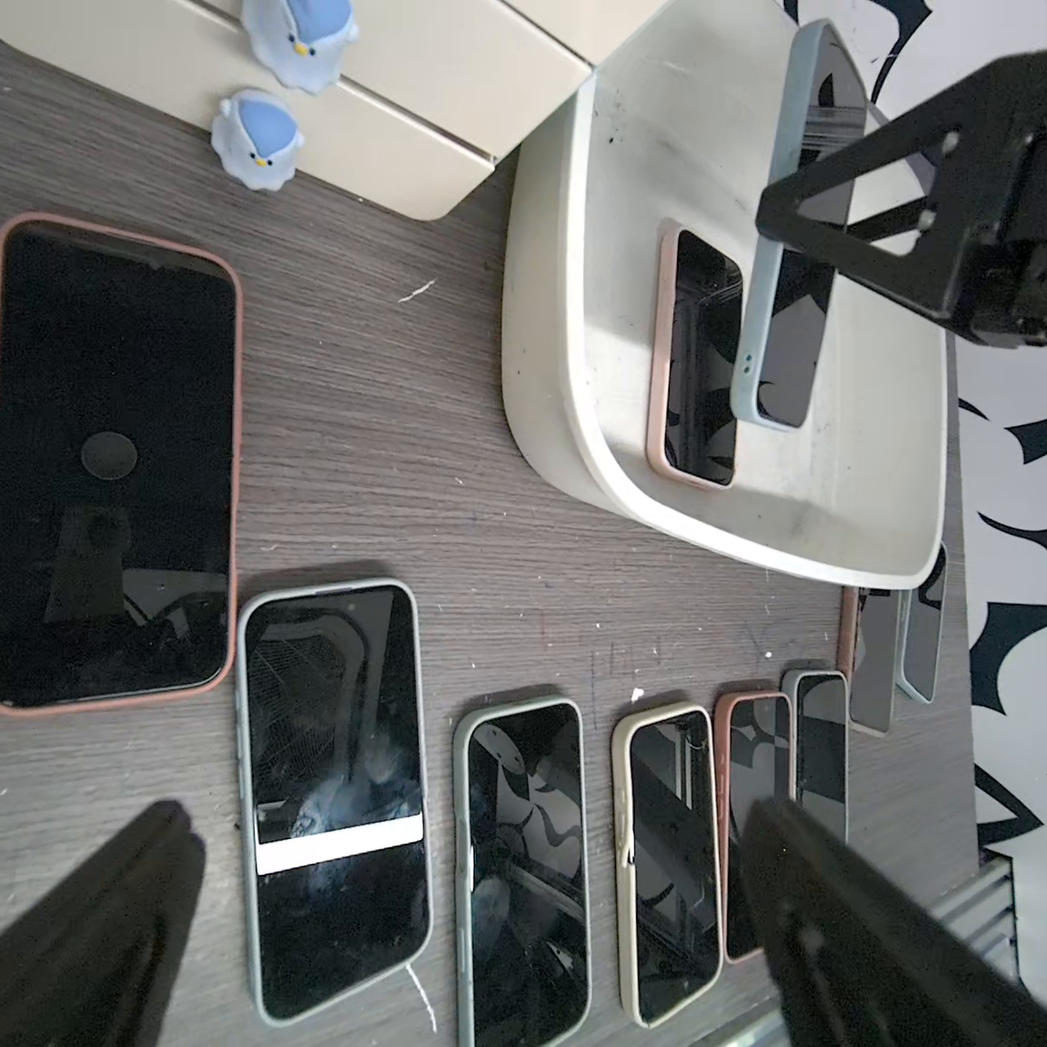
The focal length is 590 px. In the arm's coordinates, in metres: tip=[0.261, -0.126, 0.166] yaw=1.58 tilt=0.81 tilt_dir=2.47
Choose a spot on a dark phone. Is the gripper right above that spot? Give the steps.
Dark phone: pixel (523, 765)
Spot straight below the gripper: (240, 695)
Offset right in the picture ≈ 0.134 m
Offset up in the picture ≈ -0.042 m
Picture right, in the arm's axes = (cos(yaw), sin(yaw)) = (cos(1.58), sin(1.58)) = (-0.009, 1.000)
Picture up, in the arm's axes = (-sin(yaw), cos(yaw)) = (-1.000, -0.009)
Move = offset right * picture right + offset up * picture up = 0.134 * (-0.009, 1.000) + (-0.042) * (-1.000, -0.009) = (0.041, 0.134) m
Target = tip + move = (0.261, -0.126) + (0.041, 0.134) = (0.302, 0.008) m
Distance to move = sqrt(0.041^2 + 0.134^2) = 0.140 m
Lined up (within 0.02 m)? 0.140 >= 0.02, so no
